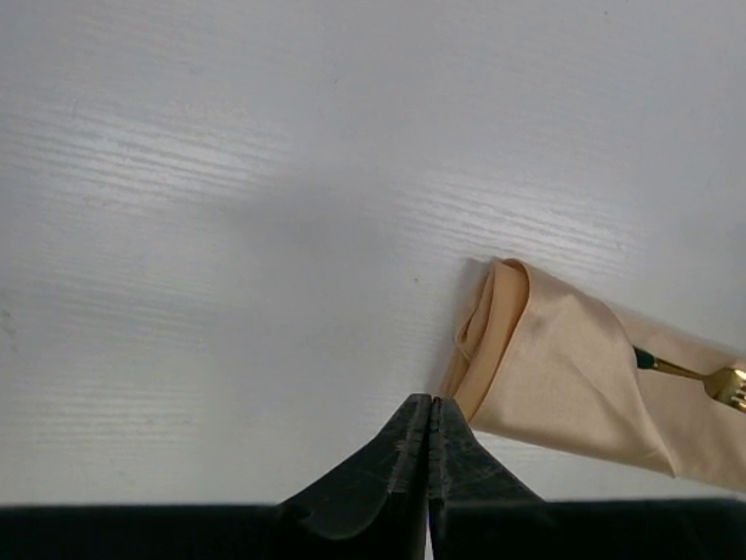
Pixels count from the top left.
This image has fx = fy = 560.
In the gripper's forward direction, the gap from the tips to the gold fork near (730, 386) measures 12 cm.
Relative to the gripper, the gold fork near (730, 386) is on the right.
